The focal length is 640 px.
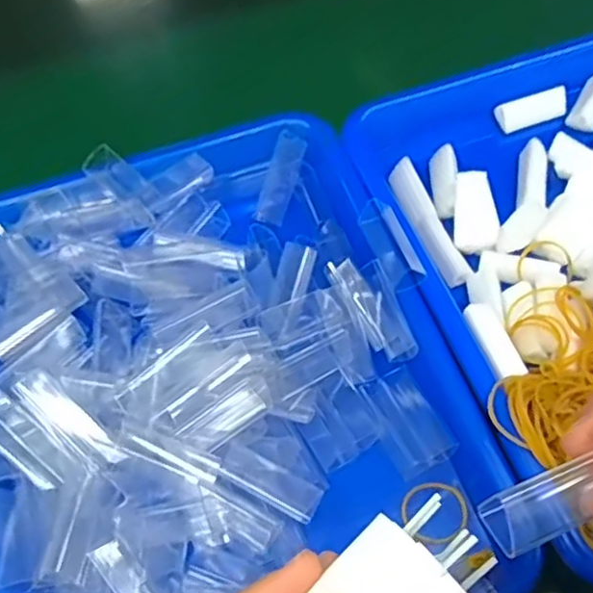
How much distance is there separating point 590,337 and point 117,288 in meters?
0.27

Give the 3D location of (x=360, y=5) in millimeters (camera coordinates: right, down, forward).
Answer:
(133, -529, 1359)

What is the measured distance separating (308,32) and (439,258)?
3.866ft

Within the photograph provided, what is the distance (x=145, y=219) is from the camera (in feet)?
1.37

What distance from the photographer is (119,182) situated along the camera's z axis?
428mm

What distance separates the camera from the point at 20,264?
392mm

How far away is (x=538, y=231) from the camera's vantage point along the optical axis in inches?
15.29

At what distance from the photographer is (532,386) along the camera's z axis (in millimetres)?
312

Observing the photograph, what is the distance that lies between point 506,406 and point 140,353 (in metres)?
0.20

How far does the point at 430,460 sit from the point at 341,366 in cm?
7.0

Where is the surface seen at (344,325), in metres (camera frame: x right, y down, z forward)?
(0.027, 0.019, 0.356)

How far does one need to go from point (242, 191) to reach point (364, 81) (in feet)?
3.05

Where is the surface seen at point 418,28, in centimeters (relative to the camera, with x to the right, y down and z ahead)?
(23.2, -46.9, 128.5)

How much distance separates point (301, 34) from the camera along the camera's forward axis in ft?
4.81

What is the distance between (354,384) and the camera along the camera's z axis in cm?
34.1

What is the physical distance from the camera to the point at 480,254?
37.9 cm

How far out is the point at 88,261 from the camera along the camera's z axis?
398mm

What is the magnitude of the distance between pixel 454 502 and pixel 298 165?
9.17 inches
